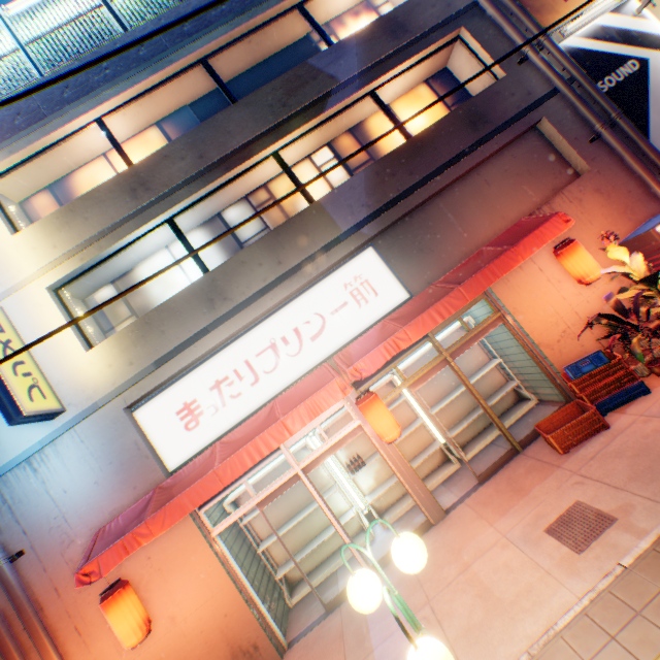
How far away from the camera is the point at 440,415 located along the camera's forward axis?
8453 mm

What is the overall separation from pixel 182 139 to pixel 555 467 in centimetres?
986

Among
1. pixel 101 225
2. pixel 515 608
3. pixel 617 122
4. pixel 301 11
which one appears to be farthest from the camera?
pixel 301 11

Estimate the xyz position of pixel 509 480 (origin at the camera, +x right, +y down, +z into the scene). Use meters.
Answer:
(3.34, 2.78, 6.12)

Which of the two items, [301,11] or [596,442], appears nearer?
[596,442]

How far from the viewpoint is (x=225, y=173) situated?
7.27 metres

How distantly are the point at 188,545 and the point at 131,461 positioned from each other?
6.17ft

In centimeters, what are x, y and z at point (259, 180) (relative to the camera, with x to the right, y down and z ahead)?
(-174, -368, 815)

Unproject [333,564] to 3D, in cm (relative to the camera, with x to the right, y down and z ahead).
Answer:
(8, 524, 737)

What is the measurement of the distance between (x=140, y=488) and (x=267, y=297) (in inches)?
171

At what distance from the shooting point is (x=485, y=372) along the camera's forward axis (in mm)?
8664

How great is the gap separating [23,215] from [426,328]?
9.68 metres

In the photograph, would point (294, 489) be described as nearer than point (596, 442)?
No

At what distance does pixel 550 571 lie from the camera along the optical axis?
4059 mm

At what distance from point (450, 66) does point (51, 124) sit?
32.5ft

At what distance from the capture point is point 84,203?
7.05 metres

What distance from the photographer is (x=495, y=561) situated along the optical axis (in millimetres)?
4723

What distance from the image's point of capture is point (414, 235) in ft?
24.6

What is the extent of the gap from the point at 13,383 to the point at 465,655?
7794 millimetres

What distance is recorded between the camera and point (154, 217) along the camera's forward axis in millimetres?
7055

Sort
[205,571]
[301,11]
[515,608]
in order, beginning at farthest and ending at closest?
[301,11] > [205,571] > [515,608]

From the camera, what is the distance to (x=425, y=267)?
738cm
